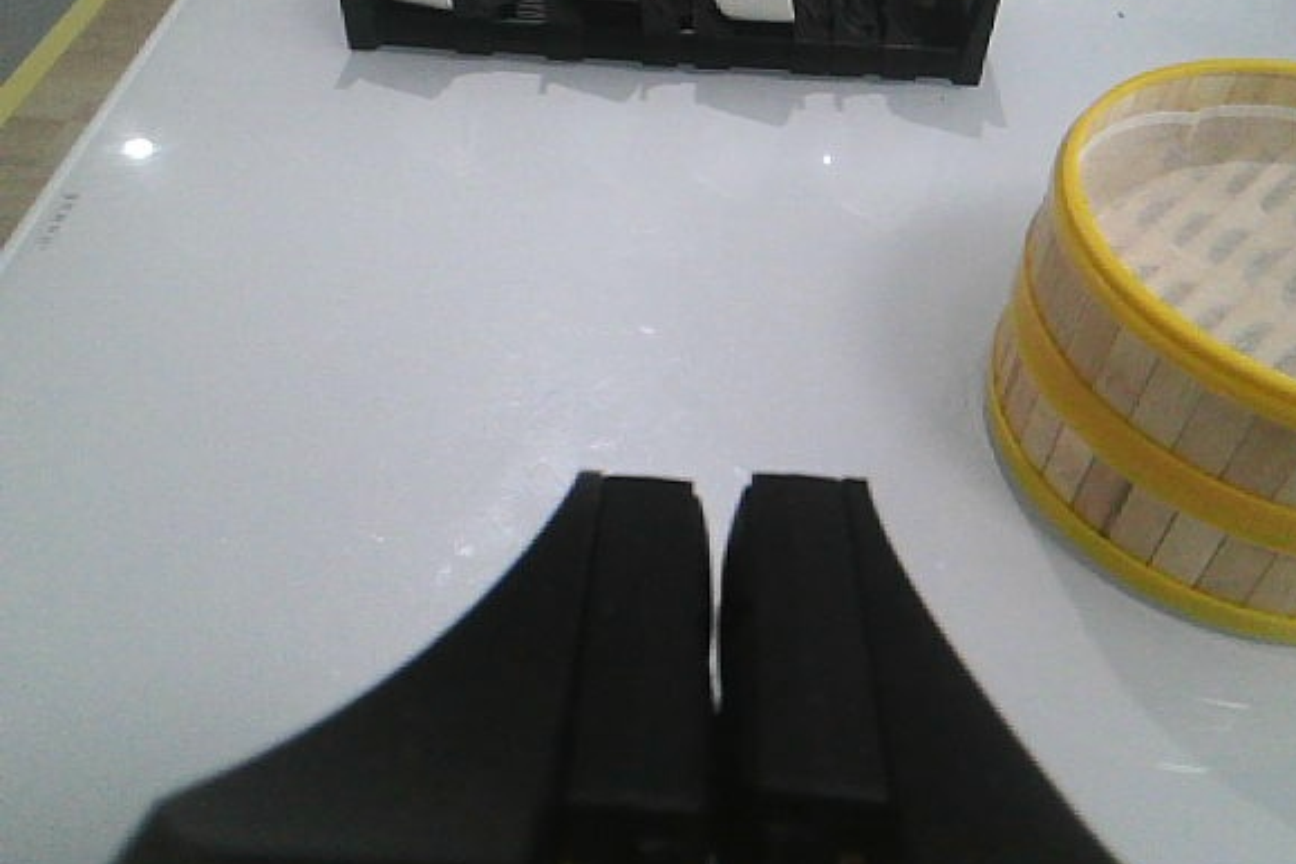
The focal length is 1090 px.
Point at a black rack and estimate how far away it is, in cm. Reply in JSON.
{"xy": [862, 23], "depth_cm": 70.8}
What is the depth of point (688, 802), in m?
0.072
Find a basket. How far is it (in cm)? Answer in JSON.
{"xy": [1212, 363], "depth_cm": 36.3}
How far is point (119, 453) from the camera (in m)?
0.468
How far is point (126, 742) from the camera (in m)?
0.383
